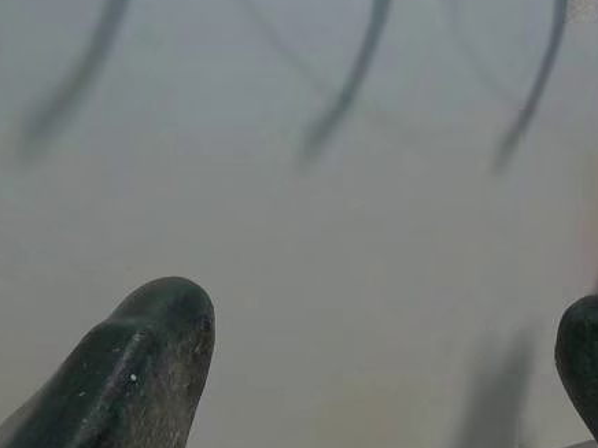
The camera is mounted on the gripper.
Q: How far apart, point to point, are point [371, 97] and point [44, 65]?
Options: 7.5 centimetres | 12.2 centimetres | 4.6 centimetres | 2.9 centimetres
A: 7.5 centimetres
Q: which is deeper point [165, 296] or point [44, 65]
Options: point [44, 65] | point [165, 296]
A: point [44, 65]
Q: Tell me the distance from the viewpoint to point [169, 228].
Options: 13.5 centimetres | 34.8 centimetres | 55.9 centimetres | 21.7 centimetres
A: 13.5 centimetres
